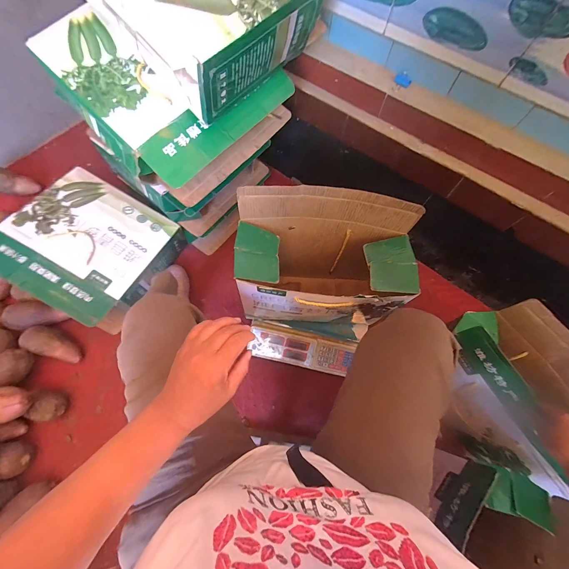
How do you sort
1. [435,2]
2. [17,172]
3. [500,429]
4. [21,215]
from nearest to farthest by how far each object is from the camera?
[435,2] → [500,429] → [21,215] → [17,172]

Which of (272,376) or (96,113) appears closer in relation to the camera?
(96,113)

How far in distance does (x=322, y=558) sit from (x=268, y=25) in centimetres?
61.9

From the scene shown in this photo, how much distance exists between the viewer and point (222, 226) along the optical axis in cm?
89.7

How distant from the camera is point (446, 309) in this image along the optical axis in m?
0.921

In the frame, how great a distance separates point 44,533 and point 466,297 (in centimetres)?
103.8

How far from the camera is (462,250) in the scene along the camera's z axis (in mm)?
769

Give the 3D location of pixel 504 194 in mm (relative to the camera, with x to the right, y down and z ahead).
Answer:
(464, -190, 573)

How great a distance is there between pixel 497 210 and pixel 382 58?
1.329 ft

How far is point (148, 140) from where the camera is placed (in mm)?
480

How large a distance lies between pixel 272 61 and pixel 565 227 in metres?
0.638

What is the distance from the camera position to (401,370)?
1.309 ft

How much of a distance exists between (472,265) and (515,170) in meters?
0.312

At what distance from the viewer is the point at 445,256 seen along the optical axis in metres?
0.831

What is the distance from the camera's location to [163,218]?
794 millimetres

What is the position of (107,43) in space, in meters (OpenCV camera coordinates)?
(-0.307, -0.418, 0.471)

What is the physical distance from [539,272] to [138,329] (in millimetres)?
867

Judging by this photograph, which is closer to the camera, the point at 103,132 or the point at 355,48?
the point at 103,132

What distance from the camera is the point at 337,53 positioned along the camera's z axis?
1.882 ft

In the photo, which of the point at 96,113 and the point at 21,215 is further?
the point at 21,215

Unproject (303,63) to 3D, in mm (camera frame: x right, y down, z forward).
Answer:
(43, -498, 612)

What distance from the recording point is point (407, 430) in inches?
15.41

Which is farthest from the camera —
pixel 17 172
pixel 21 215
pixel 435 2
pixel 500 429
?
pixel 17 172
